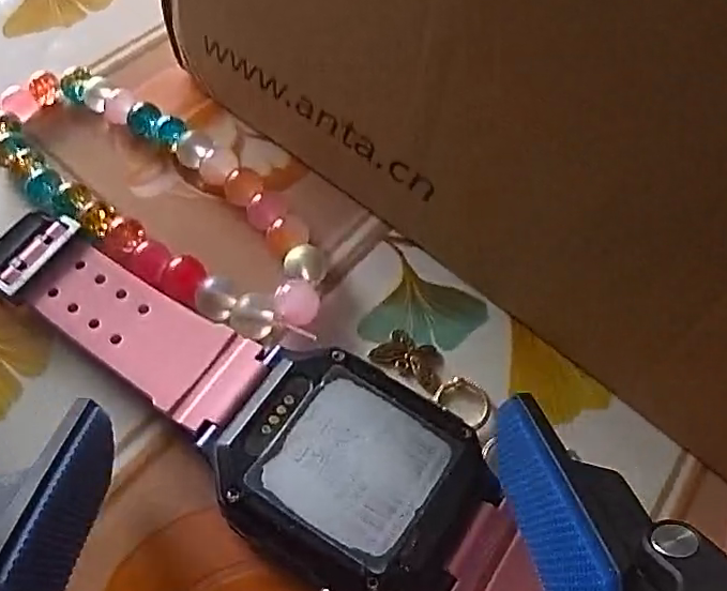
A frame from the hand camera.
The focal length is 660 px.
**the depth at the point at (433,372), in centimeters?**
14.1

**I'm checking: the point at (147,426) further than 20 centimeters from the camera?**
Nope

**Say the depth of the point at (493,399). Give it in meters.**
0.139

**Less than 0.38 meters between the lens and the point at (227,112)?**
Yep

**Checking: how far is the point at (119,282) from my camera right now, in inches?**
5.4

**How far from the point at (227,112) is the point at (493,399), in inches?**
4.0

